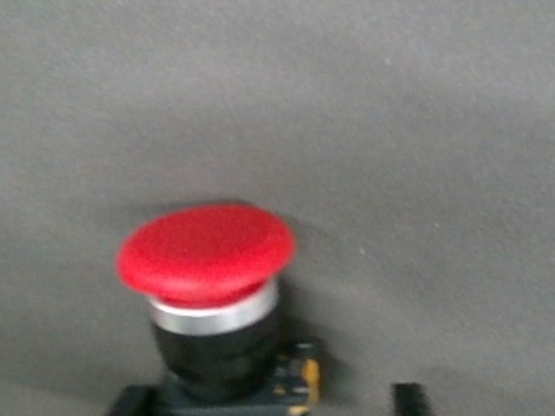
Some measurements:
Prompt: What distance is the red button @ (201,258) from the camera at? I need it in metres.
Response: 0.135 metres

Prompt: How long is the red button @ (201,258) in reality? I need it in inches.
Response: 1.5 inches

